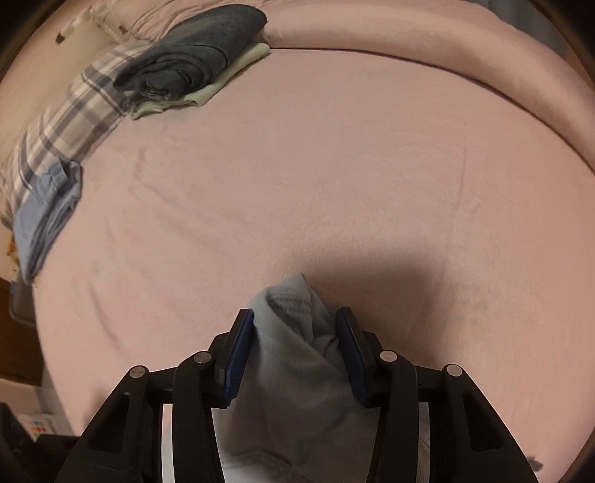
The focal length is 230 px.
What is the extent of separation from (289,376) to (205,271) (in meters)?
0.081

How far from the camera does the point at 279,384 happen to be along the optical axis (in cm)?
8.7

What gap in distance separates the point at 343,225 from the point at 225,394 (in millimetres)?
102

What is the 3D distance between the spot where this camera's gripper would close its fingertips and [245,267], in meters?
0.042

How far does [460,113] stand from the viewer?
0.147 meters

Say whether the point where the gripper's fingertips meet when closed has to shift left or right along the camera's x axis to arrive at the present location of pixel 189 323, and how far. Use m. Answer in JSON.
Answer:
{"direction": "left", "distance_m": 0.065}

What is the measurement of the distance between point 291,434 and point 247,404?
0.98 inches

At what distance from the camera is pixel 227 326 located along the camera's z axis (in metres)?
0.116

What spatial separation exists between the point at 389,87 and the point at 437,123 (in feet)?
0.243

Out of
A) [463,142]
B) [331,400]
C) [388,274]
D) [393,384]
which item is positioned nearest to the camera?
[393,384]

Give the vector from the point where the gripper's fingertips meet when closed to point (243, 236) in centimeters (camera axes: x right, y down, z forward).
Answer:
(-3.4, -4.8, 0.8)

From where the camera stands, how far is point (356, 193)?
133mm

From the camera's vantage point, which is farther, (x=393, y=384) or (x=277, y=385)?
(x=277, y=385)

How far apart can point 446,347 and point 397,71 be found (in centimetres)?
28.8

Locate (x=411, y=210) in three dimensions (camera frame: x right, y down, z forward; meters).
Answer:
(0.067, -0.026, 0.121)

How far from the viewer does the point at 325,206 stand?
133mm

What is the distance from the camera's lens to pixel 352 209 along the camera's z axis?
0.129 metres

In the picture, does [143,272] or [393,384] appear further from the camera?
[143,272]

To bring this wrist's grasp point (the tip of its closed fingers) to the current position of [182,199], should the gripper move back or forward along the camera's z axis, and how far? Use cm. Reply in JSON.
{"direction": "forward", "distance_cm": 3.5}

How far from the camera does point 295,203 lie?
0.138 meters

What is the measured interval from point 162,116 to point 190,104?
0.058 m

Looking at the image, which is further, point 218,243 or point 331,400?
point 218,243

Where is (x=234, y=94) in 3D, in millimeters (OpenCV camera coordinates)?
(-79, -198, 226)

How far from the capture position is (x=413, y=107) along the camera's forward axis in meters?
0.158

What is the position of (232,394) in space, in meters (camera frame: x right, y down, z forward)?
(-0.023, 0.050, 0.068)

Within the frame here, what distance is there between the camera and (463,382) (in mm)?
55

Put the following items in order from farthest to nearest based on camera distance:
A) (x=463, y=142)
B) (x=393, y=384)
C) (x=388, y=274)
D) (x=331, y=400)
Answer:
(x=463, y=142) > (x=388, y=274) > (x=331, y=400) > (x=393, y=384)
